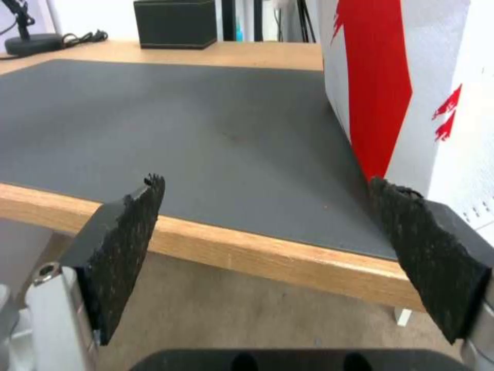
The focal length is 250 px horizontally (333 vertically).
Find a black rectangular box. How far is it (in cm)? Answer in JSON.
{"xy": [175, 22], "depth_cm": 68.7}
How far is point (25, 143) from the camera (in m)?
0.329
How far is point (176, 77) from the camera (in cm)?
51.2
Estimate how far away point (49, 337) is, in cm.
6.2
